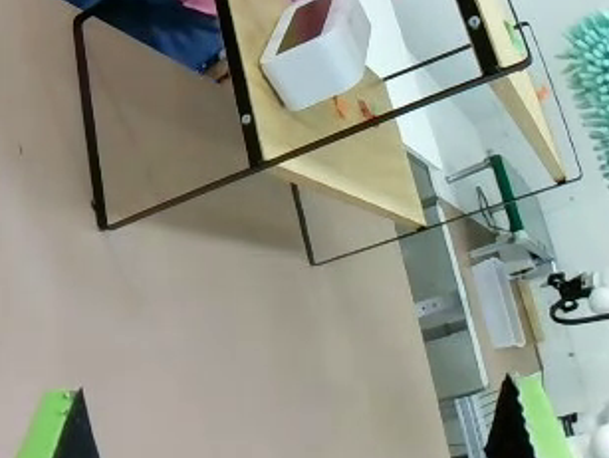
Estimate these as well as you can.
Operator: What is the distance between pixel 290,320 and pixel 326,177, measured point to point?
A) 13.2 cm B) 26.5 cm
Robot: B) 26.5 cm
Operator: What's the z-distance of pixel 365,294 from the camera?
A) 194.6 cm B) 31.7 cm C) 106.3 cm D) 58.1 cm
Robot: C) 106.3 cm
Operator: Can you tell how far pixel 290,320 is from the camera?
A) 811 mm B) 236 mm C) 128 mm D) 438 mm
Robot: A) 811 mm
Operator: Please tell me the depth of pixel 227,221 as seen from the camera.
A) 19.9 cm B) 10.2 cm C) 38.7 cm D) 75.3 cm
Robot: D) 75.3 cm
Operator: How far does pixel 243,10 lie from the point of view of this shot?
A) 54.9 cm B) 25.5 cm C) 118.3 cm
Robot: A) 54.9 cm
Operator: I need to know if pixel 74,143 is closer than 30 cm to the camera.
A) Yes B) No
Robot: B) No
